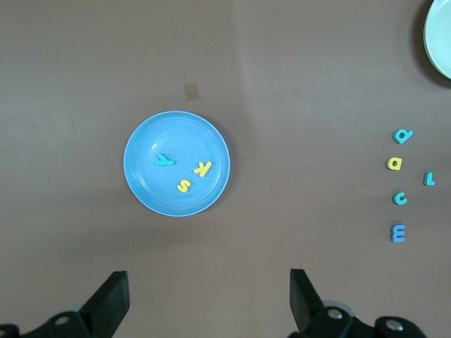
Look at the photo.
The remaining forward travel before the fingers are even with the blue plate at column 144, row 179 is 36.5 centimeters.
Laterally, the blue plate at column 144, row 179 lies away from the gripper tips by 15.2 centimeters left.
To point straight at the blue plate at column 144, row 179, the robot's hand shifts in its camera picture up.
